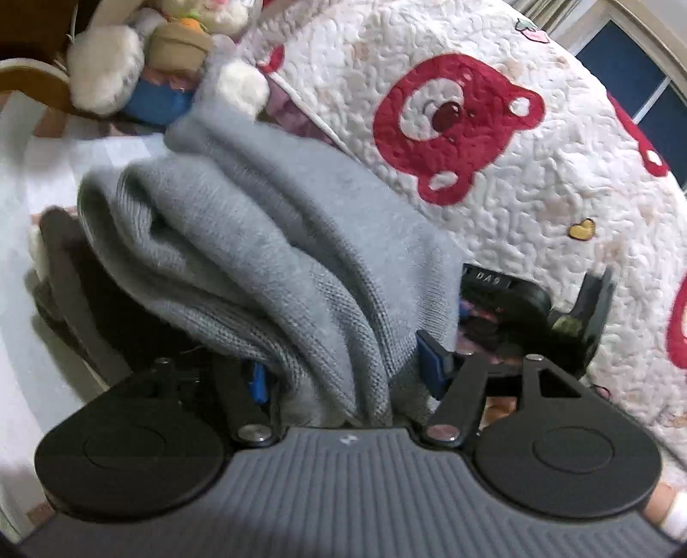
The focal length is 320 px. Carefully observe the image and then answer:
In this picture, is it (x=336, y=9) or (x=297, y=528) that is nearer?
(x=297, y=528)

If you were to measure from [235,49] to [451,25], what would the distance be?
1.109 feet

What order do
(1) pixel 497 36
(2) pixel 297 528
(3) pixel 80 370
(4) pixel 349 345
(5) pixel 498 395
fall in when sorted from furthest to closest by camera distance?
(1) pixel 497 36, (3) pixel 80 370, (4) pixel 349 345, (5) pixel 498 395, (2) pixel 297 528

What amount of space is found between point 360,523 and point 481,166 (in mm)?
427

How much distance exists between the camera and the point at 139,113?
1.207 feet

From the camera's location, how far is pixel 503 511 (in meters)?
0.039

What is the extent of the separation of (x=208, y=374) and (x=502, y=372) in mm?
90

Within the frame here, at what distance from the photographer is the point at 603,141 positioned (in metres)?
0.336

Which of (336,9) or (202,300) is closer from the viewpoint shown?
(202,300)

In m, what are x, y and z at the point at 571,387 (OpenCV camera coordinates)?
(0.064, 0.033, 0.071)

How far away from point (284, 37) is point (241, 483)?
1.859 feet

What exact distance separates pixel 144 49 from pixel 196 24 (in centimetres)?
7.6

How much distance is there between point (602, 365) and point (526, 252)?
234mm

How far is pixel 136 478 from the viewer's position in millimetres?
42

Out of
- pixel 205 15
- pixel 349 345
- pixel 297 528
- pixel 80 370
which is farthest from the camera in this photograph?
pixel 205 15

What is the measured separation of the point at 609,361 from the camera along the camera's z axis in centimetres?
36.4

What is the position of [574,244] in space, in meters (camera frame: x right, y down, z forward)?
(0.314, -0.037, 0.365)

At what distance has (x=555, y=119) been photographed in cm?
35.0

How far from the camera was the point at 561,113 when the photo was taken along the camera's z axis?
0.347 meters

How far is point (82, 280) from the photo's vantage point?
134 millimetres

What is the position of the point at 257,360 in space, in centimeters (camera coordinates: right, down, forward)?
(-3.0, 3.0, 10.3)

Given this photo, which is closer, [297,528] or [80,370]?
[297,528]

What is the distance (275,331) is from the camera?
0.344ft
